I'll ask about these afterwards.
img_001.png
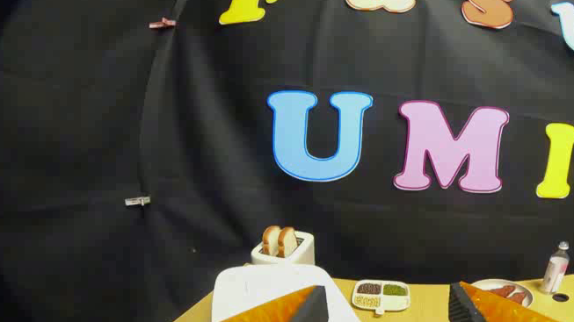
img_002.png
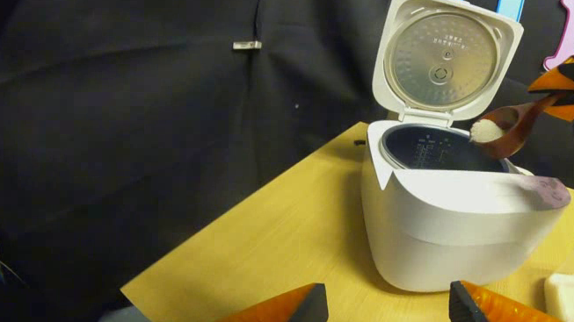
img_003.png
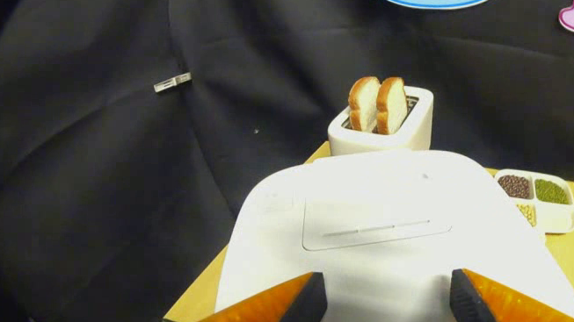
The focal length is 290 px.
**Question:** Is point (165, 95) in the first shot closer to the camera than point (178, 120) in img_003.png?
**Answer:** No

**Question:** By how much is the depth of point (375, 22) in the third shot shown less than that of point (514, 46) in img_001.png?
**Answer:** 163 millimetres

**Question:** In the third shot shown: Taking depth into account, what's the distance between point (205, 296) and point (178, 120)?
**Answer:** Around 544 millimetres

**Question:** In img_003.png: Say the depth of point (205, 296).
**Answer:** Around 370 millimetres

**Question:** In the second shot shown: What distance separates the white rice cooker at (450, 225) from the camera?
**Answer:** Around 217 millimetres

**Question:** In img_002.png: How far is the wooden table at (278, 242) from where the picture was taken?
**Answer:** Around 399 millimetres

